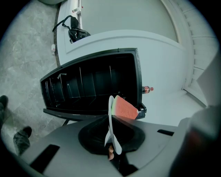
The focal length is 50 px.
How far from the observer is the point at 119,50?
27.0 cm

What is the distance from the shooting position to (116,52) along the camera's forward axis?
27.4 cm
